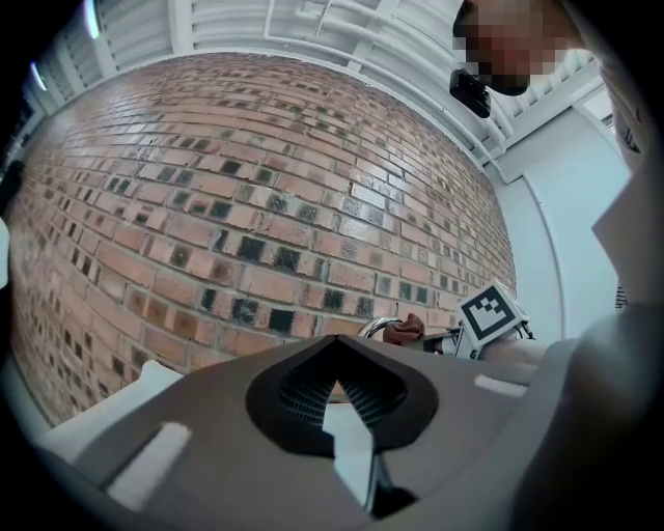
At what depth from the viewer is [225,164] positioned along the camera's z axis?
31.2 cm

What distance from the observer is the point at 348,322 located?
1.105 feet

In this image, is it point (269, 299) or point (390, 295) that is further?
point (390, 295)

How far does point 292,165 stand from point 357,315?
1.370 ft

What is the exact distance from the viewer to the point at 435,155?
682mm

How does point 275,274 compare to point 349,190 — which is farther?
point 349,190

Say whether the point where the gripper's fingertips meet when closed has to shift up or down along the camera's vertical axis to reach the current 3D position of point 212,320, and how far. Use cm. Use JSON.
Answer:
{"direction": "down", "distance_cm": 5.6}

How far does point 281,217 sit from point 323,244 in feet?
0.369

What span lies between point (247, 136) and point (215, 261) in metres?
0.375

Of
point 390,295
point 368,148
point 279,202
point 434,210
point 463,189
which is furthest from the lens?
point 463,189

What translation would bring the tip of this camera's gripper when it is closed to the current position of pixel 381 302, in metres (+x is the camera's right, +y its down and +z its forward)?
(0.112, 0.042, 0.264)

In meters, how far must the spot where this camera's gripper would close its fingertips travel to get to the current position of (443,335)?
0.171

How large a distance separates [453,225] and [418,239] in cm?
27.7

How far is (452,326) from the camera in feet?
1.476

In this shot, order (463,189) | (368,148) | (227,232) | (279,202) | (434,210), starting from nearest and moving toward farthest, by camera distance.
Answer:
(227,232)
(279,202)
(368,148)
(434,210)
(463,189)

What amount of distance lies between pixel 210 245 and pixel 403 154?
0.755m

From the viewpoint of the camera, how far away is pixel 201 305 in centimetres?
24.6

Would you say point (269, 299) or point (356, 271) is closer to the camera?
point (269, 299)

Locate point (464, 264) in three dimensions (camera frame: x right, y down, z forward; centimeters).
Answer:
(54.4, 0.4, 54.0)

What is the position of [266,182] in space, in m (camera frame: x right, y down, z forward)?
(-0.163, -0.200, 0.339)

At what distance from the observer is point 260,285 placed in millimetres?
294

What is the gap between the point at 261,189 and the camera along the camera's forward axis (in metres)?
0.332

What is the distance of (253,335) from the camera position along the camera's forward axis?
26.9cm

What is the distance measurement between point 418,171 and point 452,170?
0.423 metres

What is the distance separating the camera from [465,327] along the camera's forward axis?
0.155 m

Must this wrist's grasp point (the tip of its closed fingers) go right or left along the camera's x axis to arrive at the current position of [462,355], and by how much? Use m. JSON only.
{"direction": "right", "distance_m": 0.155}

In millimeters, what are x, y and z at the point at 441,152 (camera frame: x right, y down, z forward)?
(668, -687, 731)
